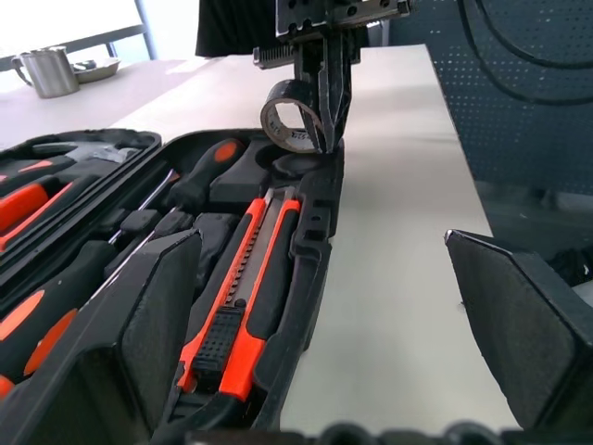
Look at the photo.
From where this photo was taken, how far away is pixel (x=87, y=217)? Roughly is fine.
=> About 20 centimeters.
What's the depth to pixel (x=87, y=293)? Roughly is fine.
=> About 16 centimeters.
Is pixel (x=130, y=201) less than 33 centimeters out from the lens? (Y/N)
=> Y.
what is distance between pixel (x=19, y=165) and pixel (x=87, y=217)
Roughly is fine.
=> About 14 centimeters.
